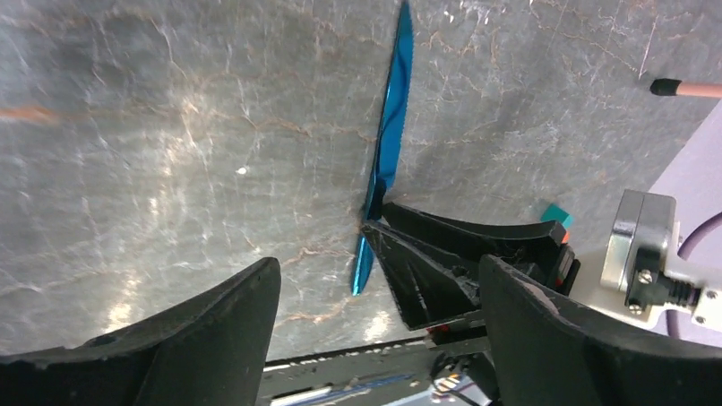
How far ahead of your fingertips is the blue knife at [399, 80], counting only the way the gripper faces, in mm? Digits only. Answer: 131
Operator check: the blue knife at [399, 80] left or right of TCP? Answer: right
